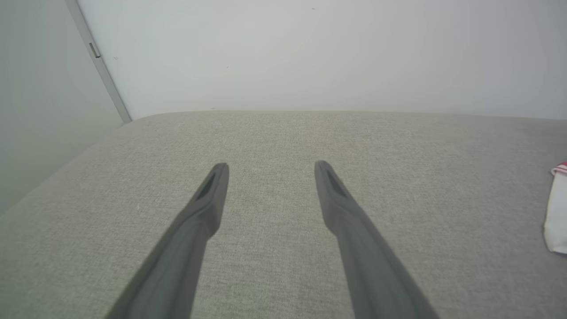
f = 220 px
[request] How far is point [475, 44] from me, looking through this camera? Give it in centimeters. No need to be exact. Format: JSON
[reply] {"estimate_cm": 44}
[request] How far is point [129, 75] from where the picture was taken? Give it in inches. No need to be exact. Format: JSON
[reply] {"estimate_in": 23}
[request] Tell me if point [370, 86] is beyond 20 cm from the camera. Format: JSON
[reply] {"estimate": true}
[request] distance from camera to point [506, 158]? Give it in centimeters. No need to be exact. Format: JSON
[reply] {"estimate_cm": 25}
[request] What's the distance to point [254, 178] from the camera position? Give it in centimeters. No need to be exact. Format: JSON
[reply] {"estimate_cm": 24}
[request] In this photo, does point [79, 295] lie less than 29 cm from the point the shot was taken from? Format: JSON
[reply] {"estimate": true}
